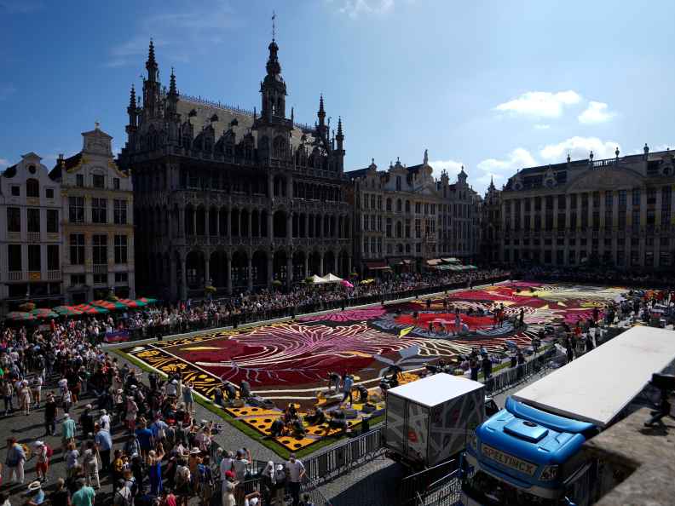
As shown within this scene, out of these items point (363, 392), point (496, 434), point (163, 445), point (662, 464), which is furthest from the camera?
point (363, 392)

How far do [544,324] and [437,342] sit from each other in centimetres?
1196

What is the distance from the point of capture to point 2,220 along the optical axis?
3927 cm

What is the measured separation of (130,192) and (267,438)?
37.2 meters

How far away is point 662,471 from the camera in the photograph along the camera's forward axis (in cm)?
471

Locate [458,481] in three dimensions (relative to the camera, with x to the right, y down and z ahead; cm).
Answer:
(375, 706, 1387)

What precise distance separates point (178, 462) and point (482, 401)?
1019 cm

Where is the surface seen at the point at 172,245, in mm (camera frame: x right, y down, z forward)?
(-18585, -827, 50723)

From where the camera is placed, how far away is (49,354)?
25.9 meters

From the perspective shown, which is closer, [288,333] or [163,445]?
[163,445]

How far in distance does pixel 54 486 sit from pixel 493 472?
44.1 ft

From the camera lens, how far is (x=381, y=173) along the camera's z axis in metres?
76.5

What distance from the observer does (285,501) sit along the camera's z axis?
13.9m

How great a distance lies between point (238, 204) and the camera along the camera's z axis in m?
55.8

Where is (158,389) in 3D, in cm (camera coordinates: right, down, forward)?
(-831, 636, 2094)

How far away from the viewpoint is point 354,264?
237 feet

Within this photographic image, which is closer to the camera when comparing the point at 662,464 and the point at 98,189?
the point at 662,464

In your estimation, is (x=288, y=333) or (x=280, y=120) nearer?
(x=288, y=333)

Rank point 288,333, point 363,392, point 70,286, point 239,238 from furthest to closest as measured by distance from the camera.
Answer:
point 239,238
point 70,286
point 288,333
point 363,392

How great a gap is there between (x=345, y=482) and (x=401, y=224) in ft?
218

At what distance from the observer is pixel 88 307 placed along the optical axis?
35726 millimetres

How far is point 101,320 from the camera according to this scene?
1491 inches

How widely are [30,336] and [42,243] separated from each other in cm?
1252
